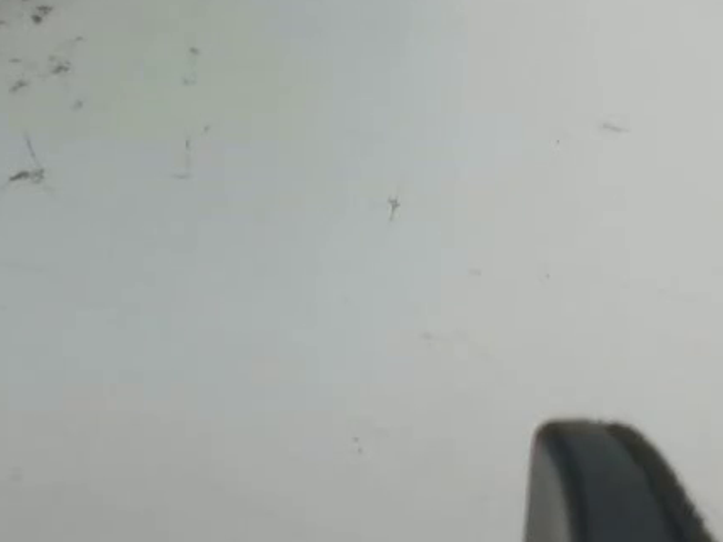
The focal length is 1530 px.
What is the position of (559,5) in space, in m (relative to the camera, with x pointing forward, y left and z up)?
(0.365, -0.046, 0.062)

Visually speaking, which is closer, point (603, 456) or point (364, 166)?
point (603, 456)

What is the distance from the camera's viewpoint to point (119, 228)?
30.7 centimetres

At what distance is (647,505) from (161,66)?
0.819ft

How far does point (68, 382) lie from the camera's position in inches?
11.04

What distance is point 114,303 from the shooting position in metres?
0.294

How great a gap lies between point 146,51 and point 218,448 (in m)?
0.108

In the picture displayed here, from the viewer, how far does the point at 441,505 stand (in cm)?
27.2

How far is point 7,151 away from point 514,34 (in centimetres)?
11.9

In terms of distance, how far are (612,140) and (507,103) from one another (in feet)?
0.076

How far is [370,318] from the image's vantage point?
298mm

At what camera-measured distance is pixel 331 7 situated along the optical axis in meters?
0.357

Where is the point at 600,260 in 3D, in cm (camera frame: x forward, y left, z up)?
(31.3, -4.6, 0.2)

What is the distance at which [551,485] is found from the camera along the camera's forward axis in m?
0.114

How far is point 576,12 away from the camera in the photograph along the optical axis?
1.192 ft

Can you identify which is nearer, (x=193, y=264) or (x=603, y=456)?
(x=603, y=456)

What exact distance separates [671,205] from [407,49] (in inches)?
2.66

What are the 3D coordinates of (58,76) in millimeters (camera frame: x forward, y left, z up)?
(335, 67, 43)

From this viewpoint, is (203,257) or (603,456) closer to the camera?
(603,456)

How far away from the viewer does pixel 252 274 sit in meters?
0.302
